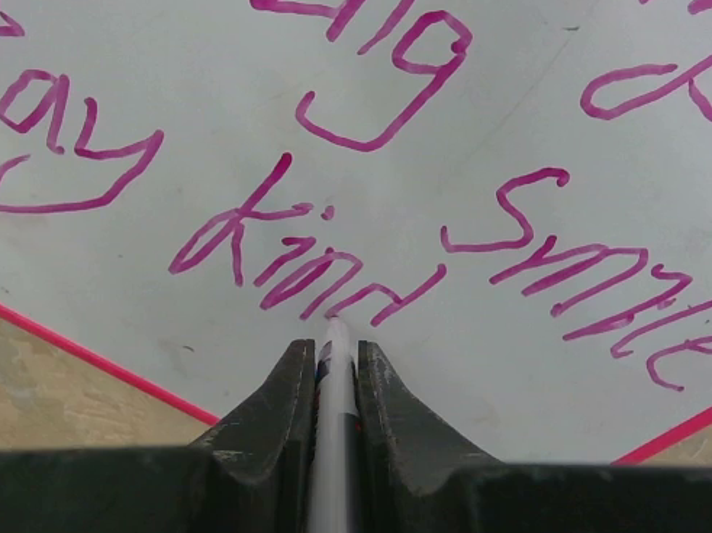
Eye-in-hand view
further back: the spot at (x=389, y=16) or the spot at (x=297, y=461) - The spot at (x=389, y=16)
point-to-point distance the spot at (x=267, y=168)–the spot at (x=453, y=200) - 5.3cm
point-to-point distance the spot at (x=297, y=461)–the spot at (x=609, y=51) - 11.5cm
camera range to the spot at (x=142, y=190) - 17.1cm
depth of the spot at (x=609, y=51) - 13.3cm
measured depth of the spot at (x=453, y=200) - 16.0cm
